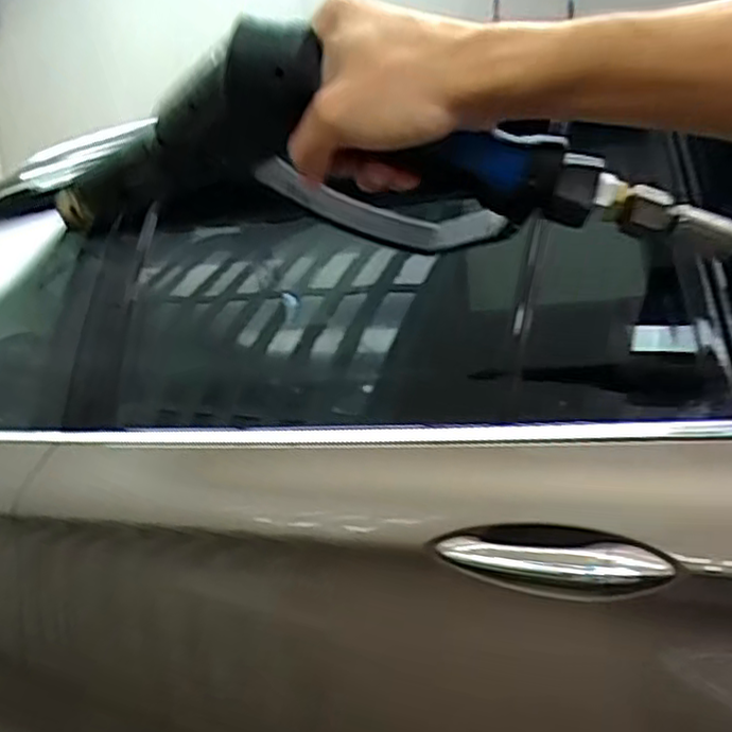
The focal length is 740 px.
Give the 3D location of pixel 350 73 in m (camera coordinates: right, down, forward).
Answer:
(-0.008, -0.133, 0.345)

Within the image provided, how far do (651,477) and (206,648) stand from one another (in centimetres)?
106.8

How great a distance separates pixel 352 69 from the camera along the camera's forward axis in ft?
1.132

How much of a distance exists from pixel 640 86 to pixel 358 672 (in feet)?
4.158

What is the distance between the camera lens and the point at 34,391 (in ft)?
6.409

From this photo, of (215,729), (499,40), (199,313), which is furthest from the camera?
(199,313)

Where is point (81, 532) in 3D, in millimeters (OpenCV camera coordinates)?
(-409, 238, 1022)

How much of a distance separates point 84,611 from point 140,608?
14.7cm

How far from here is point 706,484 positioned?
0.730 metres

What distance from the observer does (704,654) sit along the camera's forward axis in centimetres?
68.4

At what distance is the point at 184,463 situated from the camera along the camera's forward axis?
1.100m

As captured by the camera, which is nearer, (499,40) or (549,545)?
(499,40)

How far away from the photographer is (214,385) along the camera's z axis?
1745mm

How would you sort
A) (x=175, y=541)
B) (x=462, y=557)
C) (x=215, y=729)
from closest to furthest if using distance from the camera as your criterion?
(x=462, y=557) → (x=175, y=541) → (x=215, y=729)

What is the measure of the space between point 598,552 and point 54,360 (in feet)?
5.364

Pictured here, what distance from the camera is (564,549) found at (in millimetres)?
730

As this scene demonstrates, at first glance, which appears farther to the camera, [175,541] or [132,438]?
[132,438]

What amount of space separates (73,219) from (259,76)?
0.264m

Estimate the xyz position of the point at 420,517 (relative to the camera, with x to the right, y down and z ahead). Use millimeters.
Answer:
(70, 196, 943)

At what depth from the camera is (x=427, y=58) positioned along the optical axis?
333 millimetres

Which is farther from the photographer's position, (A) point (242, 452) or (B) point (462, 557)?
(A) point (242, 452)

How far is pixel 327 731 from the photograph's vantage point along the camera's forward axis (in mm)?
1365

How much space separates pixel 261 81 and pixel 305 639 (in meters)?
1.245
